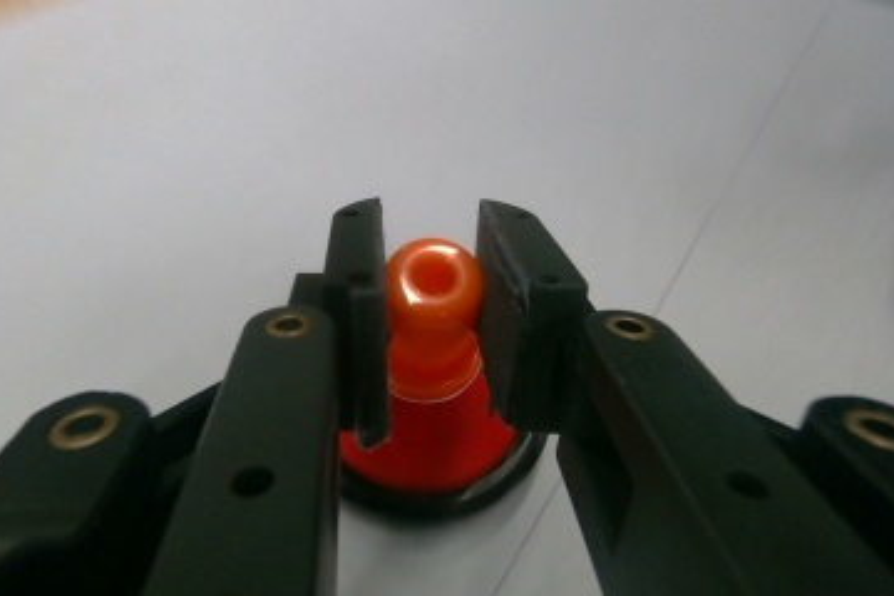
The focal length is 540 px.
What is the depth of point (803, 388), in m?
0.159
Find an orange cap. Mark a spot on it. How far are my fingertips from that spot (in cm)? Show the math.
Where the fingertips would meet: pixel (416, 274), depth ≈ 10.8 cm
Orange cap: pixel (433, 269), depth ≈ 10.0 cm
Ahead = object depth - fingertip depth = 10.0 - 10.8 = -0.8 cm
Right of the fingertips ≈ 0.3 cm
Down from the fingertips ≈ -0.1 cm
Total distance = sqrt(ahead^2 + right^2 + down^2) = sqrt((-0.8)^2 + 0.3^2 + (-0.1)^2) = 0.9 cm
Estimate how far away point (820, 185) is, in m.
0.217
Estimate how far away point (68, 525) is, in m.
0.046
